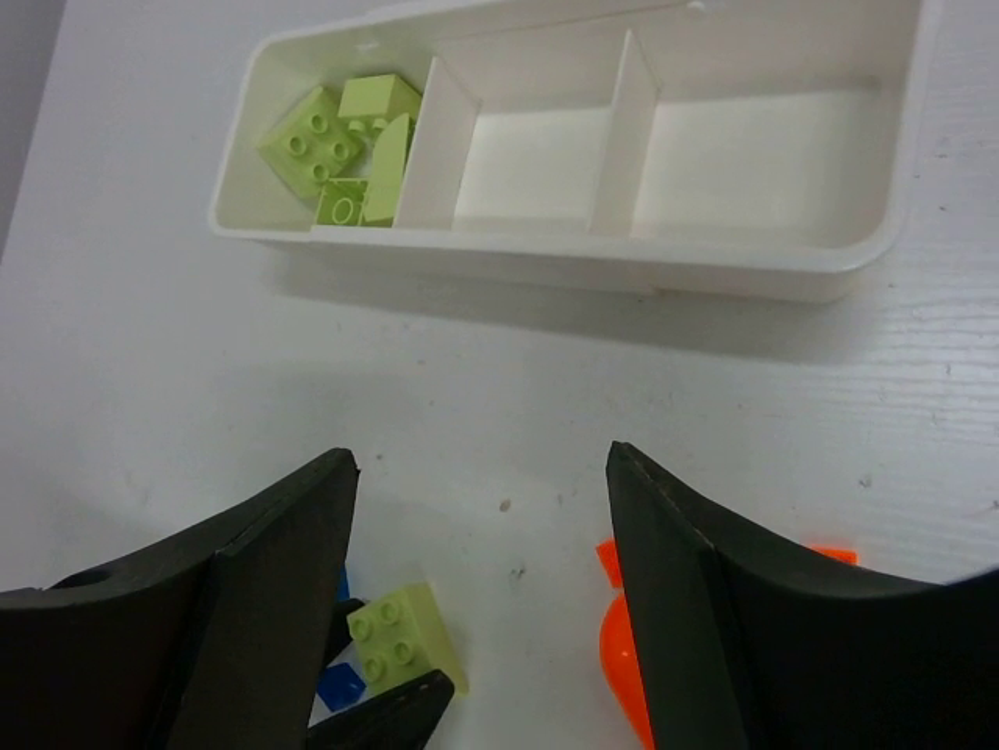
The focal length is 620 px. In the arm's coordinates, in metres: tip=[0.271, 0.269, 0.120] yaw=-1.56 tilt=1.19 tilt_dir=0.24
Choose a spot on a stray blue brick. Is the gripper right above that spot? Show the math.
Stray blue brick: pixel (341, 686)
Going straight down, the gripper lands at: (620, 487)
Offset right in the image ≈ -0.130 m
Offset up in the image ≈ -0.080 m
Image right, in the arm's axes = (cos(yaw), sin(yaw)) = (cos(-1.56), sin(-1.56)) = (0.011, -1.000)
Image up, in the arm's axes = (-sin(yaw), cos(yaw)) = (1.000, 0.011)
Move = offset right × image right + offset up × image up = -0.130 × (0.011, -1.000) + (-0.080) × (1.000, 0.011) = (-0.081, 0.129) m
New position = tip + move = (0.271, 0.269) + (-0.081, 0.129) = (0.190, 0.398) m
Distance to move = √((-0.081)² + 0.129²) = 0.152 m
Lined up (within 0.02 m)? 0.152 ≥ 0.02, so no
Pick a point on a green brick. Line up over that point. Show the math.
Green brick: pixel (400, 636)
Going straight down, the gripper lands at: (620, 487)
Offset right in the image ≈ -0.092 m
Offset up in the image ≈ -0.056 m
Image right, in the arm's axes = (cos(yaw), sin(yaw)) = (cos(-1.56), sin(-1.56)) = (0.011, -1.000)
Image up, in the arm's axes = (-sin(yaw), cos(yaw)) = (1.000, 0.011)
Move = offset right × image right + offset up × image up = -0.092 × (0.011, -1.000) + (-0.056) × (1.000, 0.011) = (-0.057, 0.091) m
New position = tip + move = (0.271, 0.269) + (-0.057, 0.091) = (0.214, 0.360) m
Distance to move = √((-0.057)² + 0.091²) = 0.107 m
Lined up before the move (within 0.02 m)? 0.107 ≥ 0.02, so no
